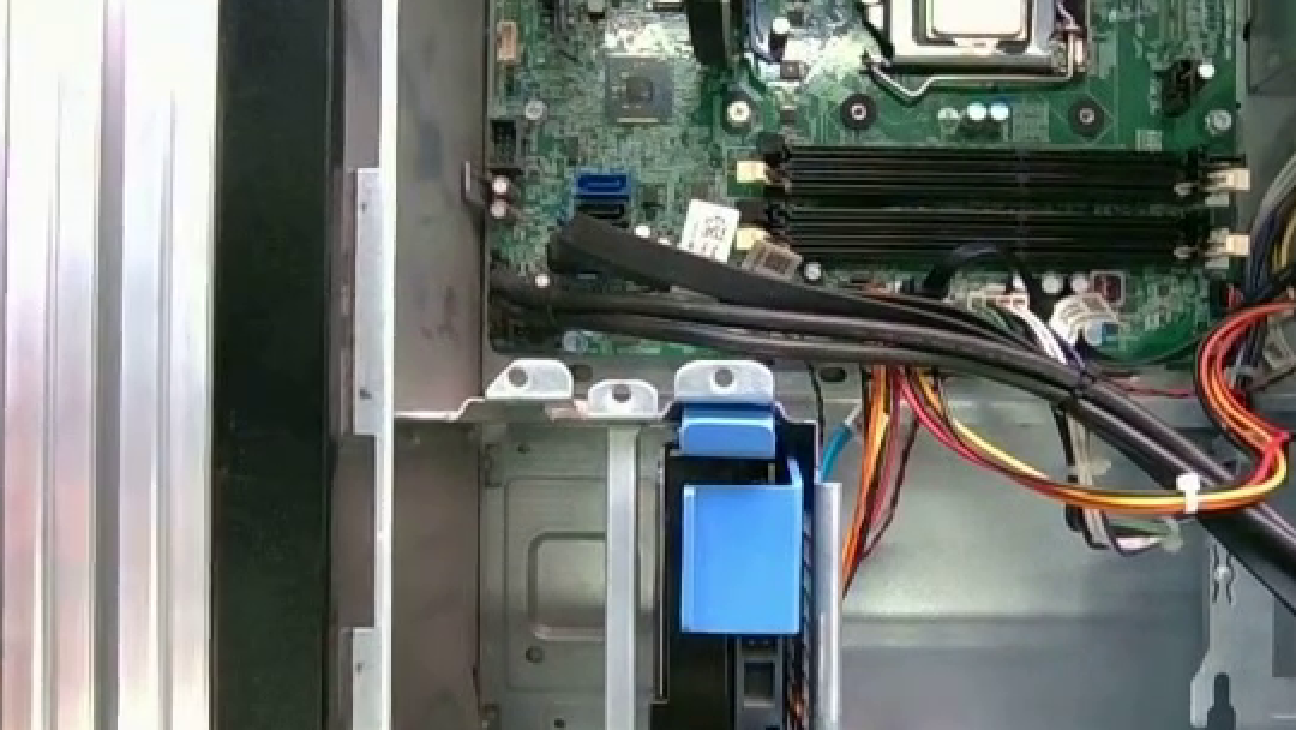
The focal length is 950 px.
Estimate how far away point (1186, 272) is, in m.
0.309
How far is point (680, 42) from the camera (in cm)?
30.8
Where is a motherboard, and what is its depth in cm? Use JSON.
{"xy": [819, 58], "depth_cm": 30.9}
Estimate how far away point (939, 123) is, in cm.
30.9
